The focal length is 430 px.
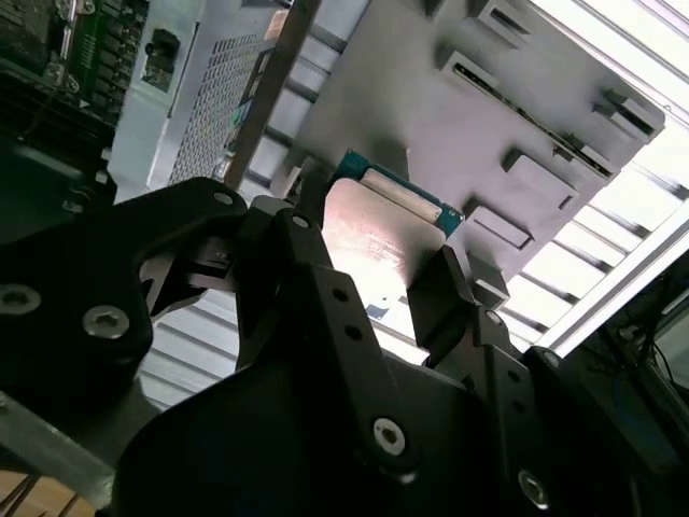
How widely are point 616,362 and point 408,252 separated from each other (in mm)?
1202

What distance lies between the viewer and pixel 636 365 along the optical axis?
1.054 metres

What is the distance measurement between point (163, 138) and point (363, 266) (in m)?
0.092

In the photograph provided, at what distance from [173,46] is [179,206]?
82mm

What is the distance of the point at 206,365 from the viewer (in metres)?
0.464

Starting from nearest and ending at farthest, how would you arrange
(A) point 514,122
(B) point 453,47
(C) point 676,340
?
(B) point 453,47 → (A) point 514,122 → (C) point 676,340

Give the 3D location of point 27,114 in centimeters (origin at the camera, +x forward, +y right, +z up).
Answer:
(31.4, -23.5, 10.6)

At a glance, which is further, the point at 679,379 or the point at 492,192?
the point at 679,379

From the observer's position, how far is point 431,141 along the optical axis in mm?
319

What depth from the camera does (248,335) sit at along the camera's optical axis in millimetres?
103

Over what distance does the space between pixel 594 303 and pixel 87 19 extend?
1.503 feet

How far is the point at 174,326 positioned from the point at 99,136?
0.203 m

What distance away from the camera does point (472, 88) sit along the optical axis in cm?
29.8

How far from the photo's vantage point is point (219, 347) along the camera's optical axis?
17.65 inches

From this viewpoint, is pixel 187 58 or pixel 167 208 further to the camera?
pixel 187 58

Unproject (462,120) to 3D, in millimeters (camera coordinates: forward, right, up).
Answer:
(309, 87, 99)

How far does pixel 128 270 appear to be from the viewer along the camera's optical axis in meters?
0.073

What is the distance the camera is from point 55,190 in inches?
12.27

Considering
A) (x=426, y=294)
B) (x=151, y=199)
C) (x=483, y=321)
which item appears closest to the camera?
(x=151, y=199)

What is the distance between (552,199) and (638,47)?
0.111 m

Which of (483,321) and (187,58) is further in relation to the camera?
(187,58)

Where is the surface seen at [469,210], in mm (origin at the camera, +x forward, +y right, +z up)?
(337, 100, 36)

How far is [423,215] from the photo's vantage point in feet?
0.457
